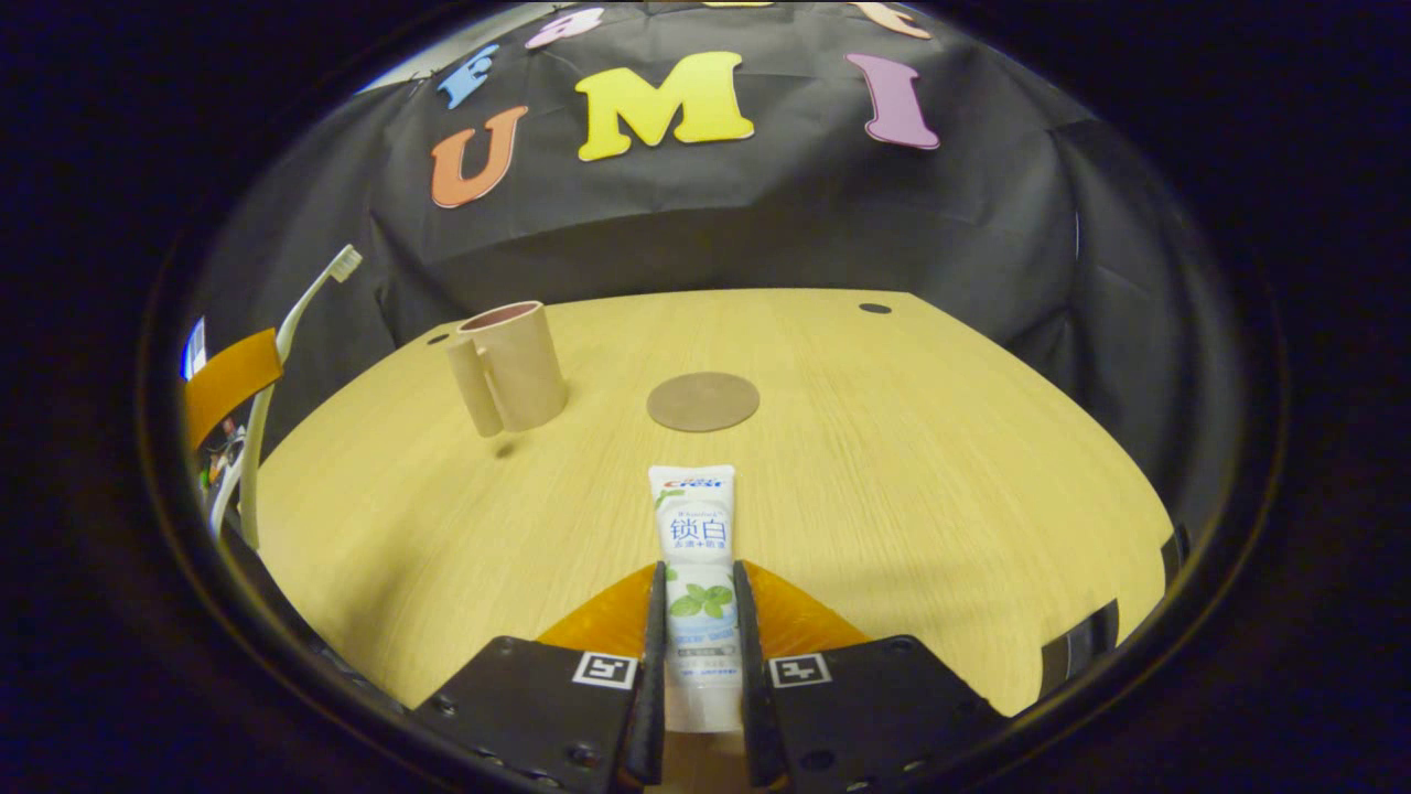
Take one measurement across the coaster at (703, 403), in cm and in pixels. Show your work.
True size ≈ 8.8 cm
Edge pixels: (647, 402), (760, 402)
Size in pixels = 760 - 647 = 113 px
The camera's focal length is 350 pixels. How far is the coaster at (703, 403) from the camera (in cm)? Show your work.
Depth = focal length * true size / size in pixels = 350 * 8.8 / 113 = 27.3 cm
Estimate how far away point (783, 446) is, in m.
0.223
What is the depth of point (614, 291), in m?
0.631
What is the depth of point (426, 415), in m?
0.289
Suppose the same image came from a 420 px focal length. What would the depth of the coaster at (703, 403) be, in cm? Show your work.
Depth = focal length * true size / size in pixels = 420 * 8.8 / 113 = 32.7 cm
